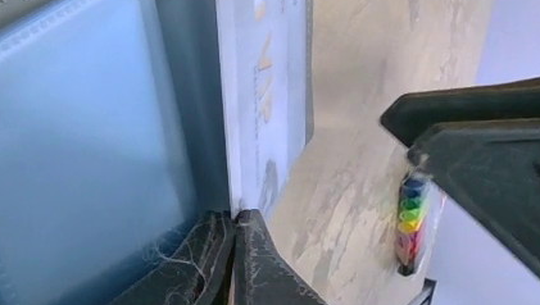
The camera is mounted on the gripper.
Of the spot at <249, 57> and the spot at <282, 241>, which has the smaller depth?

spot at <249, 57>

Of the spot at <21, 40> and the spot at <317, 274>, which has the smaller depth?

spot at <21, 40>

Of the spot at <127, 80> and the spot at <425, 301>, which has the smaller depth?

spot at <127, 80>

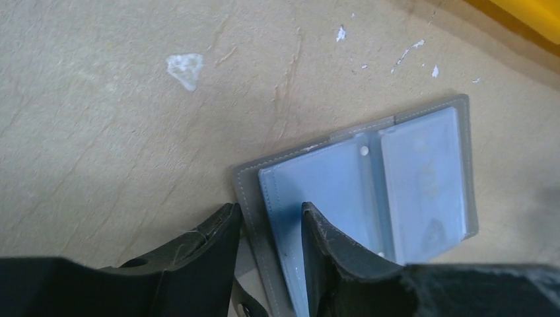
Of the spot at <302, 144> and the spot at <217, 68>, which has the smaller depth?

spot at <217, 68>

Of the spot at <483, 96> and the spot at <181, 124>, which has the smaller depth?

spot at <181, 124>

